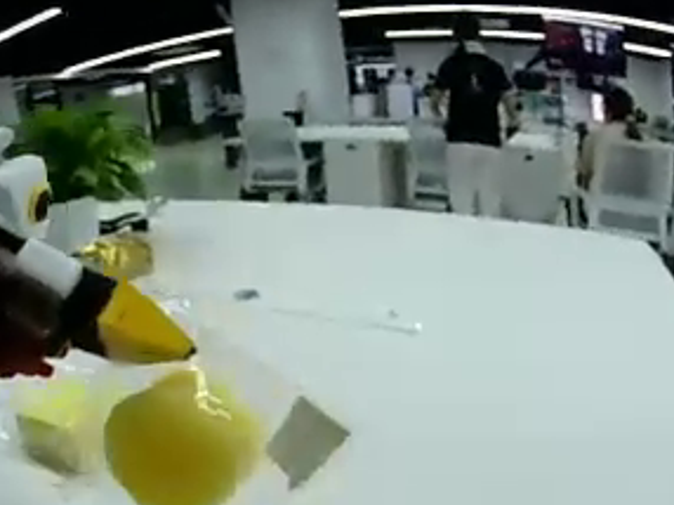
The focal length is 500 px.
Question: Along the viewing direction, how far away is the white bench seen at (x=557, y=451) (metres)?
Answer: 0.38 meters

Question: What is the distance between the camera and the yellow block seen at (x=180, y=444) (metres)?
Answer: 0.22 meters

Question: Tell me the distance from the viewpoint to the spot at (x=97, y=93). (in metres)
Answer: 4.93 meters

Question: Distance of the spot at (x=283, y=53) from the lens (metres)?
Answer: 5.39 meters

